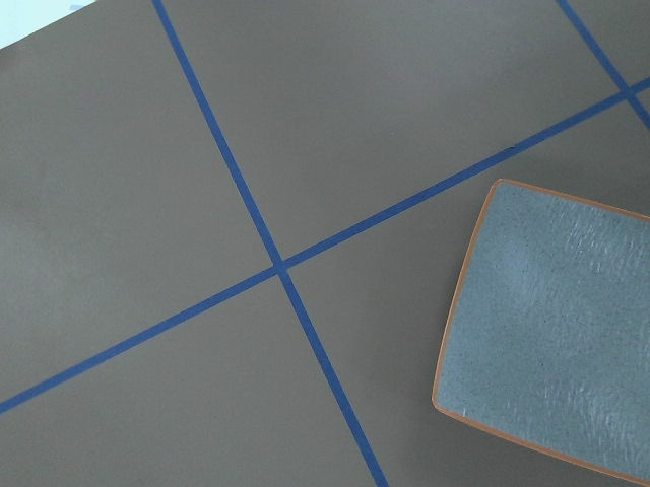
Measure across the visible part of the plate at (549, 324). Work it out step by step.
Real span ≈ 20.9 cm
Edges: (535, 449), (600, 204)
Apparent span = √((600 − 535)² + (449 − 204)²) = 253 px
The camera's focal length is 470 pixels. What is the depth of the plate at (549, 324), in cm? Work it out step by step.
Depth = focal length × real span / apparent span = 470 × 20.9 / 253 = 38.8 cm
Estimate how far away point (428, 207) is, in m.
0.482
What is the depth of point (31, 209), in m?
0.522
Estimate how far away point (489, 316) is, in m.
0.403
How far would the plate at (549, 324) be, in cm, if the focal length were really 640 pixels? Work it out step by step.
Depth = focal length × real span / apparent span = 640 × 20.9 / 253 = 52.9 cm
